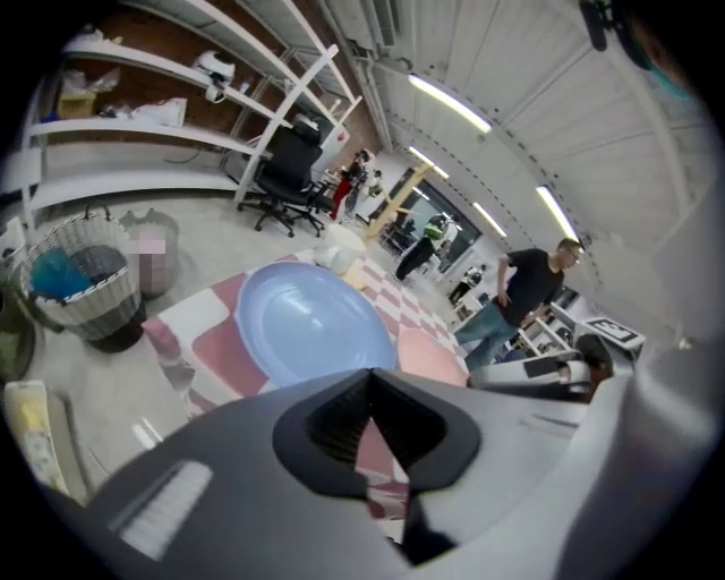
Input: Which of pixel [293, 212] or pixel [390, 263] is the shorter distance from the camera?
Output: Pixel [293, 212].
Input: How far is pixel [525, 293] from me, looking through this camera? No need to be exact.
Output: About 3 ft.
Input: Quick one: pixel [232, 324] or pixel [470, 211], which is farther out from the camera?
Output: Pixel [470, 211].
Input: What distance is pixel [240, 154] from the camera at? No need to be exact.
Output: About 5 ft.
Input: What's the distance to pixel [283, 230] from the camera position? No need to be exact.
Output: About 6 ft.
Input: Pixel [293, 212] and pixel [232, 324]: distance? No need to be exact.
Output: About 8 ft.
